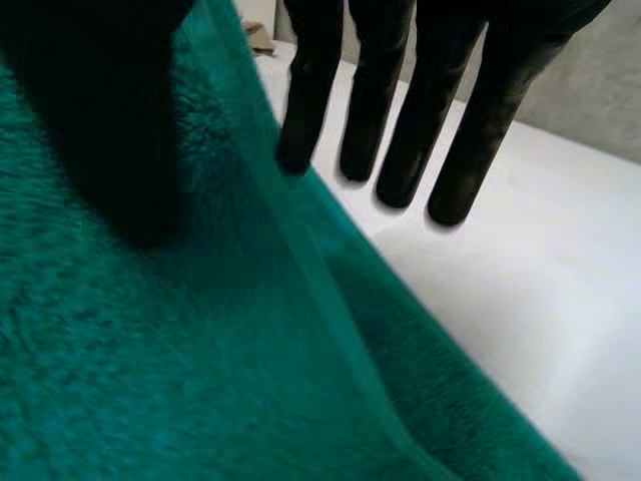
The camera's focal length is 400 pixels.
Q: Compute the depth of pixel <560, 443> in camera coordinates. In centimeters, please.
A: Its depth is about 15.1cm.
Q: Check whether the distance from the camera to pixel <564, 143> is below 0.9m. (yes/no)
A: yes
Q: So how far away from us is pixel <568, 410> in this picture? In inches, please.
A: 6.5in.
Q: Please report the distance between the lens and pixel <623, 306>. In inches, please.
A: 9.0in.
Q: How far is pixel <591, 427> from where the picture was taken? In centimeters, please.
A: Looks like 15.9cm.
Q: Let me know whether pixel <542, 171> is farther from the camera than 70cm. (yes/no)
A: no
